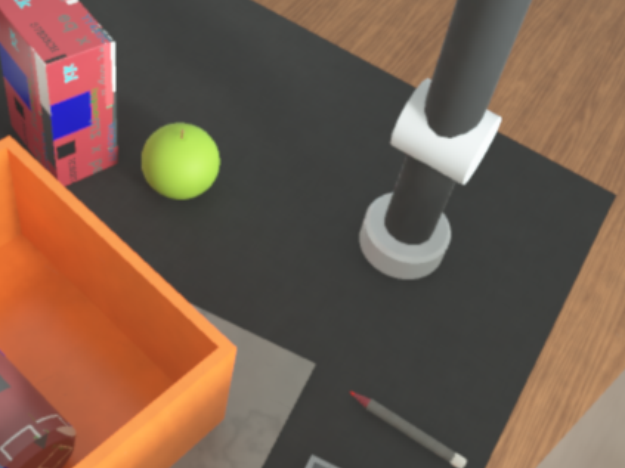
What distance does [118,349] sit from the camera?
752 millimetres

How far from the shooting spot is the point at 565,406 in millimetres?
1853

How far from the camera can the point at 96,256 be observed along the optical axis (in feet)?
2.311

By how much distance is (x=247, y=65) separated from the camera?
0.982 metres

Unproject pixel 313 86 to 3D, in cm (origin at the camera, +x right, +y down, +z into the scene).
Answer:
(0.2, -16.5, 97.9)

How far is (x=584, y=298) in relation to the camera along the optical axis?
202.7 centimetres

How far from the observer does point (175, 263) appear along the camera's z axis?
32.13 inches

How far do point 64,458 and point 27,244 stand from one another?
0.217 metres

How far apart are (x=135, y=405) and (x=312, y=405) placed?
0.477ft

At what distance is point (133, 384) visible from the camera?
73.5 centimetres

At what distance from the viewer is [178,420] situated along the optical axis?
2.103 feet

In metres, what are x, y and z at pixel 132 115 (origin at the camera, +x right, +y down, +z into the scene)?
(-0.185, -0.122, 0.913)

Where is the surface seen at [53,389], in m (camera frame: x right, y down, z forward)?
(-0.206, 0.123, 0.723)

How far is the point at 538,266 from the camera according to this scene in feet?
2.878
